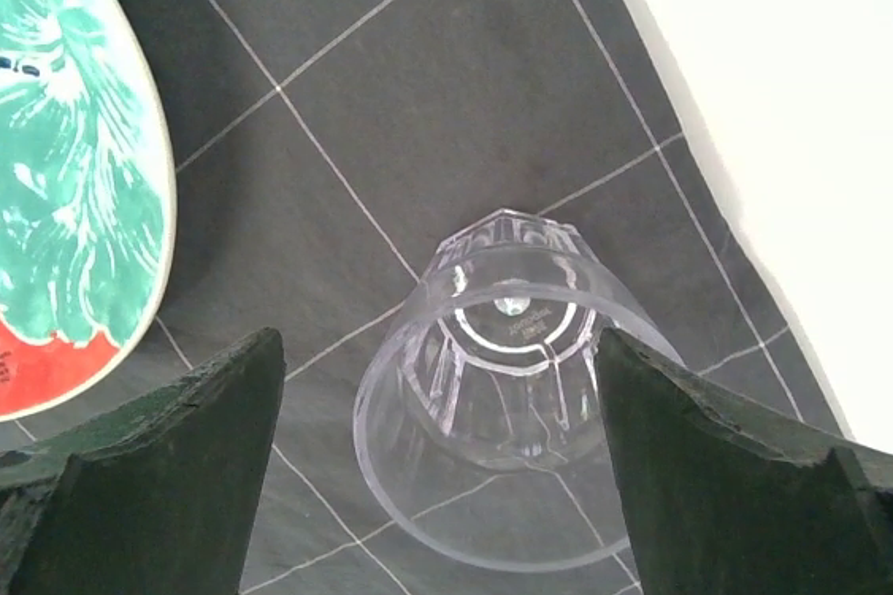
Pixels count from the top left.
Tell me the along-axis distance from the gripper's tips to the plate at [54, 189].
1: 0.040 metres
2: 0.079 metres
2
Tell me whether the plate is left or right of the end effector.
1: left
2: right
1
